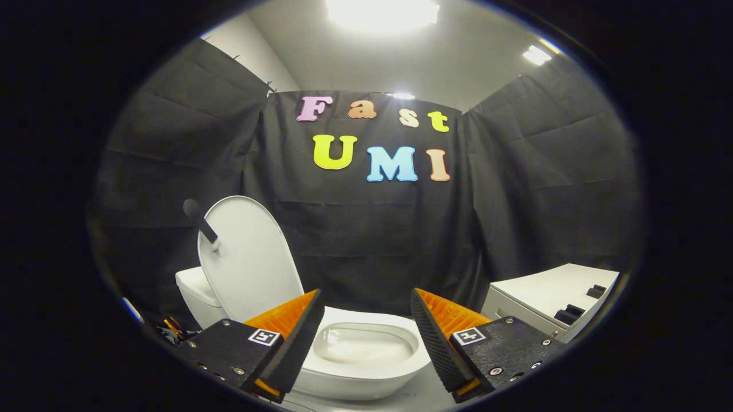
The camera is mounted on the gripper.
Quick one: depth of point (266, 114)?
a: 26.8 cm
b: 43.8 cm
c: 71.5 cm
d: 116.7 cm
d: 116.7 cm
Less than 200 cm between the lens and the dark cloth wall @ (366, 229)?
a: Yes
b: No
a: Yes
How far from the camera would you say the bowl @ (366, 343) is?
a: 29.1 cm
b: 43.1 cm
b: 43.1 cm
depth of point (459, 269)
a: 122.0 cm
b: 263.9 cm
a: 122.0 cm
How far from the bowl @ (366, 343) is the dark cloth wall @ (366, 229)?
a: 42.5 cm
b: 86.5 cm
b: 86.5 cm
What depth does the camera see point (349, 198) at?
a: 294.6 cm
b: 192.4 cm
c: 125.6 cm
c: 125.6 cm
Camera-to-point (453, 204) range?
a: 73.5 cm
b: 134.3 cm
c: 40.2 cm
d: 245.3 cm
b: 134.3 cm
